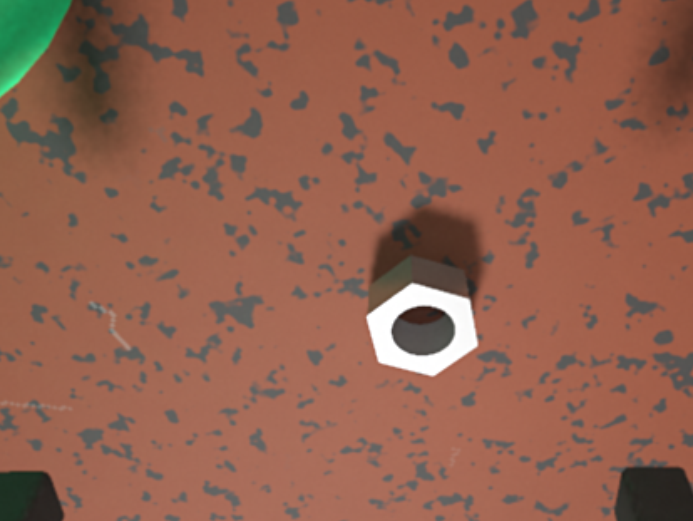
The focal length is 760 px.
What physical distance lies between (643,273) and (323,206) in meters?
0.05

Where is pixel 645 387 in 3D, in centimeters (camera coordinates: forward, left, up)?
(13.6, -5.5, -2.3)

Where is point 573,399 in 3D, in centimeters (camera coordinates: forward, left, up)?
(13.8, -4.2, -2.6)

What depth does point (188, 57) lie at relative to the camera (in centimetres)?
10.6

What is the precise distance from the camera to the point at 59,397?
14.2cm

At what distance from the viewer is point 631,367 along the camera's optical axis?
13.3 cm

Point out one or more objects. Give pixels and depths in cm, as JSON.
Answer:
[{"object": "nut", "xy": [429, 337], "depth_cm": 12.7}]

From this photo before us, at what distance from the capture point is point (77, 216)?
12.1 cm

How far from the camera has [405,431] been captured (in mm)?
144

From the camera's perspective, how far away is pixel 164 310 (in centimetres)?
13.0

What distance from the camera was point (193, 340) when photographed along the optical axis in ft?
0.44

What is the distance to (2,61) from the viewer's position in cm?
8.8
